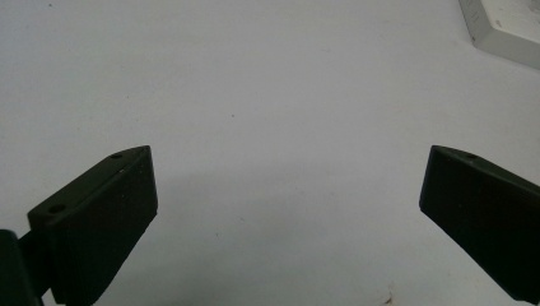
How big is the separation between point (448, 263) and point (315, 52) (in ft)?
0.570

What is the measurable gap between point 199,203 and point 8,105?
0.379 feet

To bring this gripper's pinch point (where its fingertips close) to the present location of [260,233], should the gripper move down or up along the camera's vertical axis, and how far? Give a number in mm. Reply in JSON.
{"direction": "down", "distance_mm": 37}

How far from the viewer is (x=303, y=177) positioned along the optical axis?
156 mm

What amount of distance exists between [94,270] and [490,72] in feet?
1.150

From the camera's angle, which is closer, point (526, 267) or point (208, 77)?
point (526, 267)

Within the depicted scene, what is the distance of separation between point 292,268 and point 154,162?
87 mm

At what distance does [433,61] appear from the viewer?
0.856 ft

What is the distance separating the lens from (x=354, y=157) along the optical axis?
17.2cm

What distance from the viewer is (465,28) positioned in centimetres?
32.1

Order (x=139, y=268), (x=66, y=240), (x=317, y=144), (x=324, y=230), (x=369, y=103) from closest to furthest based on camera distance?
(x=66, y=240), (x=139, y=268), (x=324, y=230), (x=317, y=144), (x=369, y=103)

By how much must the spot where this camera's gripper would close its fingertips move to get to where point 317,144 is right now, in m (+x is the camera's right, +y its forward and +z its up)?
(0.020, 0.060, 0.007)

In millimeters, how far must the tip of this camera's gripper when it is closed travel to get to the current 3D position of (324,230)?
50

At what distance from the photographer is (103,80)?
0.167m

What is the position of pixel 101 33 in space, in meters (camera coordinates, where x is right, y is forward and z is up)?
(-0.118, 0.191, 0.083)

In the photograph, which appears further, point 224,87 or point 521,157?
point 521,157

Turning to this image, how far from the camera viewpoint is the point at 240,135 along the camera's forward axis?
164 millimetres

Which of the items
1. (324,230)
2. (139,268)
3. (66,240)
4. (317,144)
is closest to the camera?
(66,240)

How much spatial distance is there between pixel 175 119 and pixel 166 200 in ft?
0.170

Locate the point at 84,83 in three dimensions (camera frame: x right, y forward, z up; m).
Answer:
(-0.110, 0.163, 0.041)

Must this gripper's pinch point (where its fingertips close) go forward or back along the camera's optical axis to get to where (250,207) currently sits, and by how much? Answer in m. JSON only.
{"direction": "forward", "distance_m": 0.028}

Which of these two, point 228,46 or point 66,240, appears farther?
point 228,46

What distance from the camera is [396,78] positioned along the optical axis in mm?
232

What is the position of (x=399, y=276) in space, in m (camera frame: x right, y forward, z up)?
(0.063, 0.134, -0.060)

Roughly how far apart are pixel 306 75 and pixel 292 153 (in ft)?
0.246

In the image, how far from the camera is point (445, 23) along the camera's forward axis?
1.040 ft

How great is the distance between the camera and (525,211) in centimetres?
6.5
